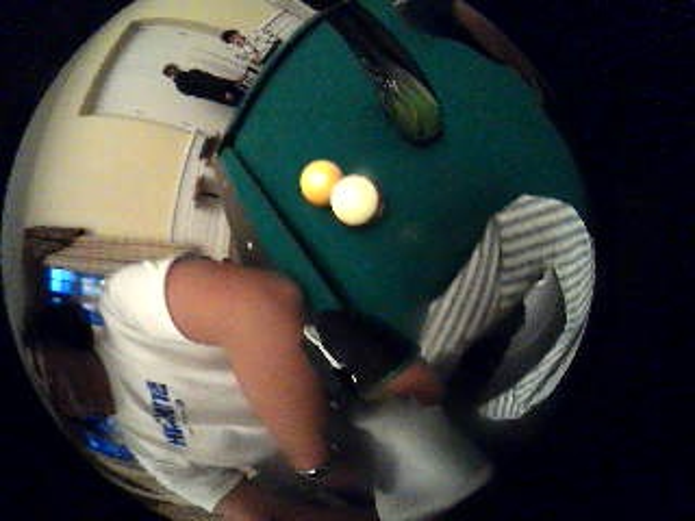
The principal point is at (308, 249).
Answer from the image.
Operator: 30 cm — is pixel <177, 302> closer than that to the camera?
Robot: Yes
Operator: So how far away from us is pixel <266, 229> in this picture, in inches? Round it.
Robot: 11 in
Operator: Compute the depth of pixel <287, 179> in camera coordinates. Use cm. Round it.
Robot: 29 cm
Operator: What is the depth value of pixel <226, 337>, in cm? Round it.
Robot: 16 cm
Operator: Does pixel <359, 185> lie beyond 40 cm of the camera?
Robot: No
